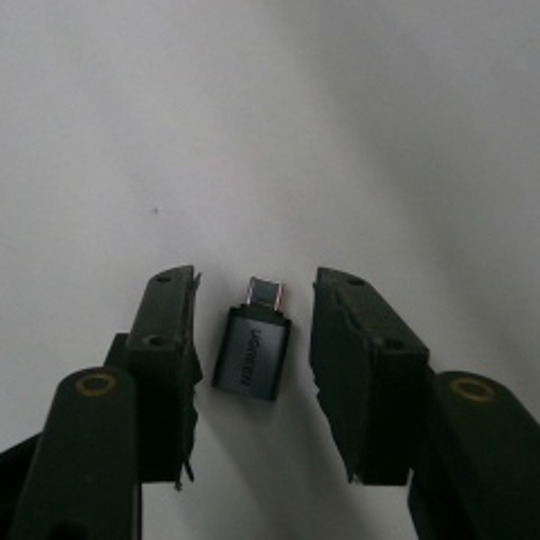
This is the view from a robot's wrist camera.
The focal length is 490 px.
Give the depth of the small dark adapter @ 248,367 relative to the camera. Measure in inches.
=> Maybe 4.2 in.
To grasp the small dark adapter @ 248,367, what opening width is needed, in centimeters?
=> That'd be about 1.3 cm.
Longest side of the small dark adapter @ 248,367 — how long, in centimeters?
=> 2.5 cm end to end.
